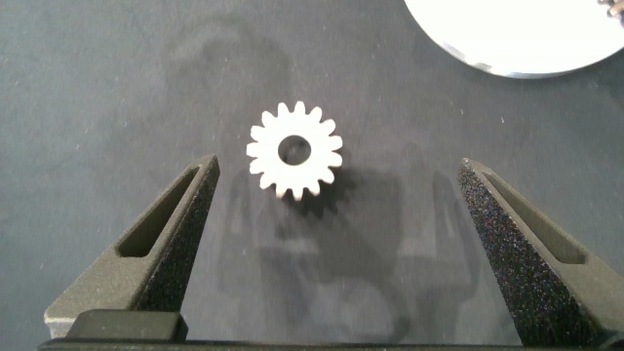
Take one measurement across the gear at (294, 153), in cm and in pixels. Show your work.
Physical size ≈ 4.1 cm
Opposite edges: (294, 106), (294, 199)
Size in the image = 199 - 106 = 93 px
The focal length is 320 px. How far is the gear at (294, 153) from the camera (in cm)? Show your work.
Depth = focal length × physical size / size in the image = 320 × 4.1 / 93 = 14.1 cm
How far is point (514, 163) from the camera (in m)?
0.163
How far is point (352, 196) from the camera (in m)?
0.163
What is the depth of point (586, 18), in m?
0.159
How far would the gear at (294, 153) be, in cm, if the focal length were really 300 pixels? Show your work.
Depth = focal length × physical size / size in the image = 300 × 4.1 / 93 = 13.2 cm
